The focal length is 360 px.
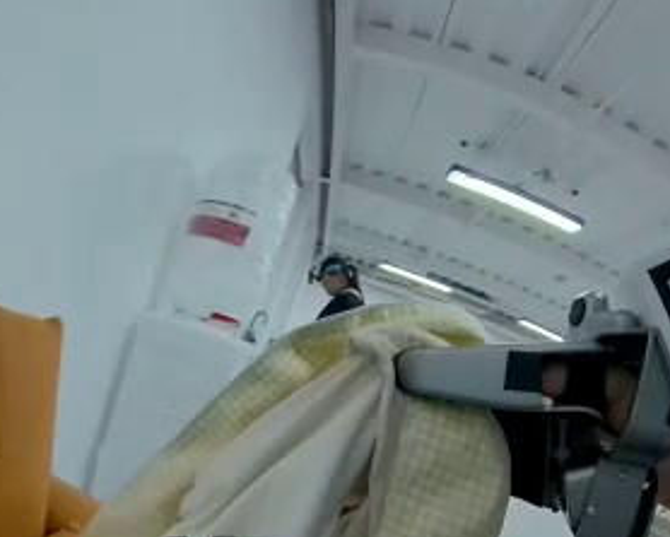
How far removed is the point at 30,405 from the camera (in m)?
0.306

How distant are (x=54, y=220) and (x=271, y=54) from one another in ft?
4.043

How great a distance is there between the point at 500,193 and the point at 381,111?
3.651ft

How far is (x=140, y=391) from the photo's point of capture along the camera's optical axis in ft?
2.484

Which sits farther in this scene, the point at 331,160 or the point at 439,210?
the point at 439,210

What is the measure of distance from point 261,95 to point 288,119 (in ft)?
1.812

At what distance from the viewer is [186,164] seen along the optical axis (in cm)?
94.1

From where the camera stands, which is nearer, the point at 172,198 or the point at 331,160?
the point at 172,198

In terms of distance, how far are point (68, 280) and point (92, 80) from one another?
1.180ft

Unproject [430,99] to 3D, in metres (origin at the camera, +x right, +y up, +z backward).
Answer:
(0.727, 1.229, -2.793)

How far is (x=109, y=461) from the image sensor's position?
0.703 meters

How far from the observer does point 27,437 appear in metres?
0.286

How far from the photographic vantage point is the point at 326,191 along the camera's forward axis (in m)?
4.445

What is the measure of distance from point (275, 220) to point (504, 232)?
3679 millimetres

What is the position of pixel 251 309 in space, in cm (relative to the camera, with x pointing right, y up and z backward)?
(-22.5, -10.9, -99.1)

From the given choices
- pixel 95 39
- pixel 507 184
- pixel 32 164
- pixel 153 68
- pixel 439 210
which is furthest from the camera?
pixel 439 210

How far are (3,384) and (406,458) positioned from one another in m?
0.412

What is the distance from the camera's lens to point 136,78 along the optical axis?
0.634 metres

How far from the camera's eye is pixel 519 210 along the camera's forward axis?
152.52 inches

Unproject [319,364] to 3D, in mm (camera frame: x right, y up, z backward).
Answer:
(-7, -51, -194)

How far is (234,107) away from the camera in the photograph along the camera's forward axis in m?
1.191

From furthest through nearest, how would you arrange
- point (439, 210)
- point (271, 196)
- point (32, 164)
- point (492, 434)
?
point (439, 210) > point (271, 196) > point (32, 164) > point (492, 434)
